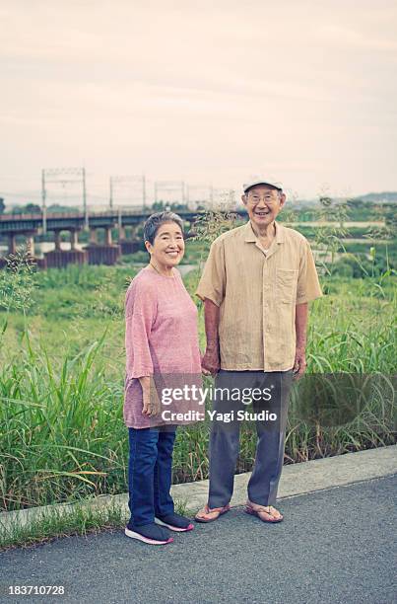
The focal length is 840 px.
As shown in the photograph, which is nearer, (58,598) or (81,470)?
(58,598)

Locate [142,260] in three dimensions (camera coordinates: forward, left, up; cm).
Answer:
(5531, 368, 274)

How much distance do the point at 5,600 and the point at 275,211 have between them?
6.67 feet

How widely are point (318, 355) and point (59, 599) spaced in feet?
8.79

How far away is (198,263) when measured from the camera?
5.99m

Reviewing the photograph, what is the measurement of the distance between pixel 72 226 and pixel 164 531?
60.3 m

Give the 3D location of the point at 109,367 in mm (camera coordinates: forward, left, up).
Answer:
(5336, 560, -414)

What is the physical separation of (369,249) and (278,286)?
2.75 meters

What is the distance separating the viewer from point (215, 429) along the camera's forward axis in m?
4.11

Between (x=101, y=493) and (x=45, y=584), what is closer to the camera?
(x=45, y=584)

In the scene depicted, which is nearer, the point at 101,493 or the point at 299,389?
the point at 101,493

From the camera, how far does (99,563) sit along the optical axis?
3.52 metres

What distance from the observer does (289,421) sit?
5.04m

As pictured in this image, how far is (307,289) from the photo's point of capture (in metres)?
4.11

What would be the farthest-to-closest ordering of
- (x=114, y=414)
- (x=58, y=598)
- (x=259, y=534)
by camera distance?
(x=114, y=414) > (x=259, y=534) > (x=58, y=598)

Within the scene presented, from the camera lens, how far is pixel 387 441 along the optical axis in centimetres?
534

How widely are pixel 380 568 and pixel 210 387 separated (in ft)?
5.32

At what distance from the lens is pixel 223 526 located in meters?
3.96

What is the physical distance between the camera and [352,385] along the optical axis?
5.36 m

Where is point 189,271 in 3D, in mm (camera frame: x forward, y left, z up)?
(6480, 68, 231)

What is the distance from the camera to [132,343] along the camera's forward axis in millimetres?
3688

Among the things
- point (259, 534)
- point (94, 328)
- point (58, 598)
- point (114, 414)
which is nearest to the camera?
point (58, 598)

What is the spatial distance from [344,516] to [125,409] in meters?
1.22
